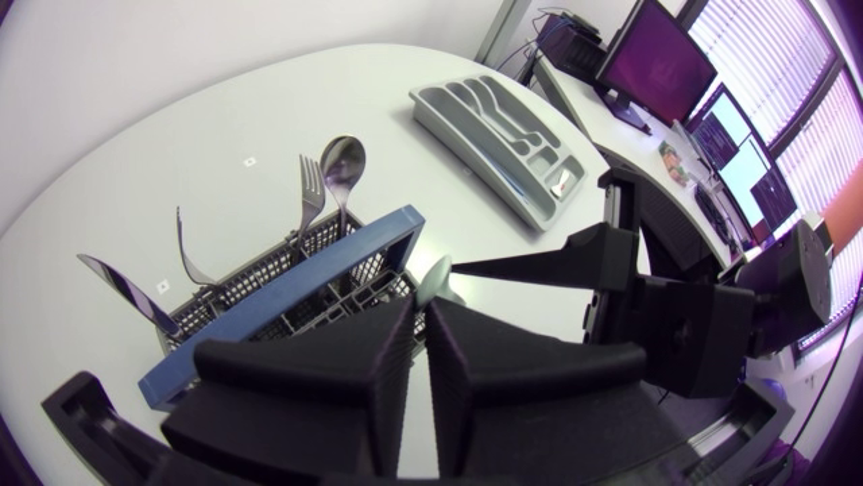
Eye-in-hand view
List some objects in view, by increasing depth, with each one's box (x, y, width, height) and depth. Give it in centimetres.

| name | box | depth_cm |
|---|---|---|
| blue and gray cutlery basket | [139, 205, 286, 205] | 13.4 |
| silver fork | [295, 155, 30, 106] | 24.7 |
| gray cutlery tray | [410, 76, 175, 155] | 56.4 |

